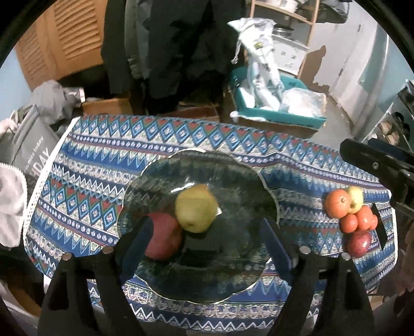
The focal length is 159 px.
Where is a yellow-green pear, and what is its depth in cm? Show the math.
Location: (196, 208)
Opposite edges: (186, 188), (206, 230)
Apparent span = sqrt((206 - 186)^2 + (230 - 188)^2) = 47 px
Physical span ≈ 6.6 cm
Depth = focal length * physical span / apparent span = 159 * 6.6 / 47 = 22.3 cm
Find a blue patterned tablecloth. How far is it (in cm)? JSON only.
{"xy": [103, 160], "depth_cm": 30.2}
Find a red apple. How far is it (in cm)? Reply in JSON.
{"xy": [163, 239], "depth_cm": 19.4}
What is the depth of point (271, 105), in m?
0.470
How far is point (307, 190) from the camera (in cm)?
28.5
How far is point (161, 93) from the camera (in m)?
0.459
